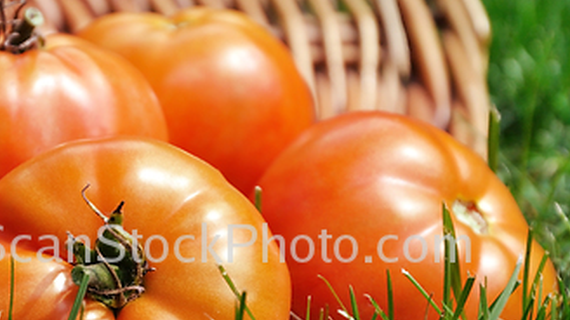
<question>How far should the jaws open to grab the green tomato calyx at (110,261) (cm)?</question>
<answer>1.8 cm</answer>
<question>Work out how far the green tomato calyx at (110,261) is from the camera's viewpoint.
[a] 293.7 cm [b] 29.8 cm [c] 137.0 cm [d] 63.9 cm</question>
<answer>[b]</answer>
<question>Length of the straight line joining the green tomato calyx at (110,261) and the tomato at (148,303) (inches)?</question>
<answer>0.5 in</answer>
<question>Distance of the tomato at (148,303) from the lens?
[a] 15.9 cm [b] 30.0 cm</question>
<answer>[b]</answer>
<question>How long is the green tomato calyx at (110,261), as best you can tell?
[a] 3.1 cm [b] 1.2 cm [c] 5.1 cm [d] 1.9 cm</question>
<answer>[a]</answer>
